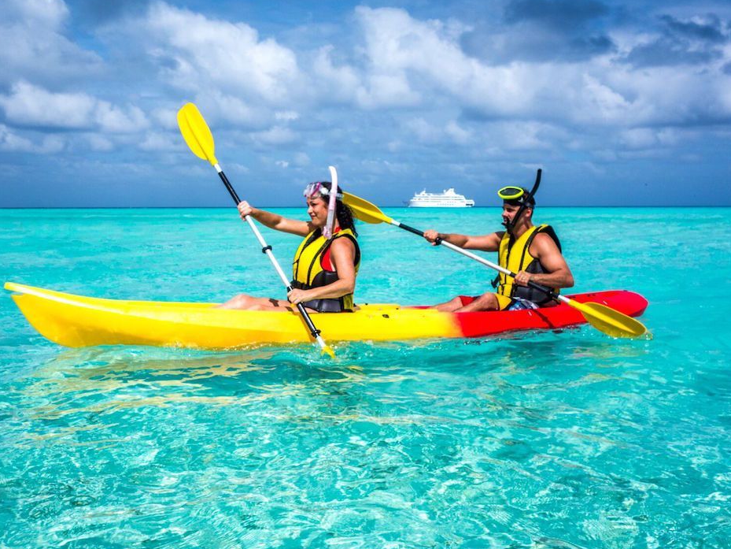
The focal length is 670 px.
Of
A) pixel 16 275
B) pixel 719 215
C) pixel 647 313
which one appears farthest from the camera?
pixel 719 215

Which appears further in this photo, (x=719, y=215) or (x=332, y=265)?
(x=719, y=215)

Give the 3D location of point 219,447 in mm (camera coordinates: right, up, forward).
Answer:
(-932, -1101, 4234)

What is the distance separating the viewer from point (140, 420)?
4.68m

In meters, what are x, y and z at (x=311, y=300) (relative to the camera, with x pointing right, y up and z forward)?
(-0.54, -0.25, 6.58)

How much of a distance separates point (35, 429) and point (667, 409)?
4677 millimetres

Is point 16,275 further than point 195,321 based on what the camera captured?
Yes

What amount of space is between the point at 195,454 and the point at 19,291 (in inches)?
120

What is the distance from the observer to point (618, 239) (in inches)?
1202

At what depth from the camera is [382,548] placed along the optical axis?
3.11 m

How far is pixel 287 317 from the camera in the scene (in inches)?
257

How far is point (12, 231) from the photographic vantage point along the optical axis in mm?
36513

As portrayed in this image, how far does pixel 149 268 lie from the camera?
17.5 meters

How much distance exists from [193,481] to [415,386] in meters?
2.44

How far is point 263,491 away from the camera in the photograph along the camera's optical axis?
3.63 m

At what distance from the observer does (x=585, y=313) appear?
742cm

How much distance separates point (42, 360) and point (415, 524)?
480 centimetres

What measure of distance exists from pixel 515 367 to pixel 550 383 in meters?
0.57

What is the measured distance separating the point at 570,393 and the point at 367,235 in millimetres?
28589

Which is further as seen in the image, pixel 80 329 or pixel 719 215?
pixel 719 215

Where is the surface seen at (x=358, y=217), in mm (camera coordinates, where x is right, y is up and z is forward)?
(-89, 674, 7935)

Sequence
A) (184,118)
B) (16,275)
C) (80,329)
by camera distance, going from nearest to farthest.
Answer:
(80,329), (184,118), (16,275)

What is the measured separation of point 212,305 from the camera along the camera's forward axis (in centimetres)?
677
